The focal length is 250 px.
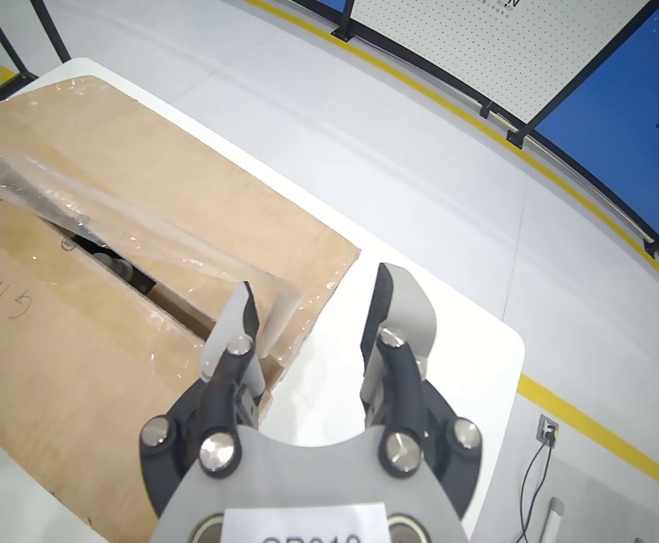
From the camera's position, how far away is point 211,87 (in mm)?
1327

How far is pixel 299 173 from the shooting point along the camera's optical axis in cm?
125.1

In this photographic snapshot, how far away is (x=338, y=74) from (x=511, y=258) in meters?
1.595

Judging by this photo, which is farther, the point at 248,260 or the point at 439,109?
the point at 439,109

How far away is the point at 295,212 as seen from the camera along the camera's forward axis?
211 mm

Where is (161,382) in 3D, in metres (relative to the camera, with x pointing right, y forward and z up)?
(-0.090, 0.138, -0.064)

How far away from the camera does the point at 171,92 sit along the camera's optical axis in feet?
4.114

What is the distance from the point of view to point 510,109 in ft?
5.475

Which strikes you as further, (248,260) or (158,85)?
(158,85)

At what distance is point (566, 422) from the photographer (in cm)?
105.0

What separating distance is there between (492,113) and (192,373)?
2.476 meters

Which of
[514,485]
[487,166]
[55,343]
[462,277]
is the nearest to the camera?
[55,343]

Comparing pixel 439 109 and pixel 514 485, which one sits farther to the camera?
pixel 439 109

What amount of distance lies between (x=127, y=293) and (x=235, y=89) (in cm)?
163.5

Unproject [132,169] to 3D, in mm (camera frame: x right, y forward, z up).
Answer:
(-142, 181, 75)

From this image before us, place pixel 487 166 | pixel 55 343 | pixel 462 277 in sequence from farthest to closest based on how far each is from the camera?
pixel 487 166
pixel 462 277
pixel 55 343

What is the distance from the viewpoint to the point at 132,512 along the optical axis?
11.8cm

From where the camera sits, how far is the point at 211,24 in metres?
1.517

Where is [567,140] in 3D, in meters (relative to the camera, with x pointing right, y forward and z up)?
(1.765, 1.621, 0.933)

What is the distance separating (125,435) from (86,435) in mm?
21

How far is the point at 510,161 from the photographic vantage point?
1.701 m

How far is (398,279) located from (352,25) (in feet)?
8.014

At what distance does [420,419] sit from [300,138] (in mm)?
1485
